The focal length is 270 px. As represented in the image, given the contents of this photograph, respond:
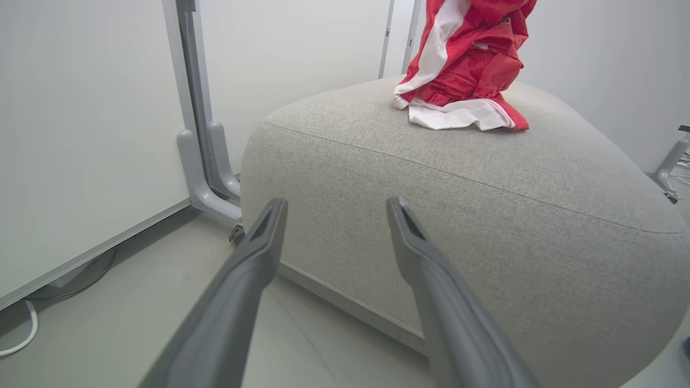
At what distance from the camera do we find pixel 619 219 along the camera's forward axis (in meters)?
0.222

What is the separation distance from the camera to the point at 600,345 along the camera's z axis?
231mm

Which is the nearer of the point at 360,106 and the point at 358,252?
the point at 358,252

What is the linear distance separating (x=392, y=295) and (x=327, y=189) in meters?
0.158

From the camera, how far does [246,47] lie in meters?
0.631

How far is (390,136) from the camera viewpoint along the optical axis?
1.028 ft

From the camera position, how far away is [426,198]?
0.895 ft

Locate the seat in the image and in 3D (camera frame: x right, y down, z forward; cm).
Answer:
[484,216], at (13.4, 2.9, 25.2)

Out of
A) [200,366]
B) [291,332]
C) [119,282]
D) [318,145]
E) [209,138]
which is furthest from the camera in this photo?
[209,138]

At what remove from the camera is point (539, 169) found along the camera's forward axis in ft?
0.853

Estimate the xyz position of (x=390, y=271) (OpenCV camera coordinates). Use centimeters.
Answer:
(5.4, 10.4, 31.8)

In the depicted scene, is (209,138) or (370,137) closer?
(370,137)

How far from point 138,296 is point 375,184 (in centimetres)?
50.0

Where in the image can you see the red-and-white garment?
(464, 70)

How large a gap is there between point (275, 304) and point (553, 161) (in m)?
0.480

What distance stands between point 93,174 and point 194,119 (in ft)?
0.712

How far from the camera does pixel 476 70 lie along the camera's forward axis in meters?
0.333

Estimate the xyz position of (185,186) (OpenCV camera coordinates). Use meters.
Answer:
(-0.372, 0.000, 0.601)

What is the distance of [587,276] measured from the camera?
0.221 metres
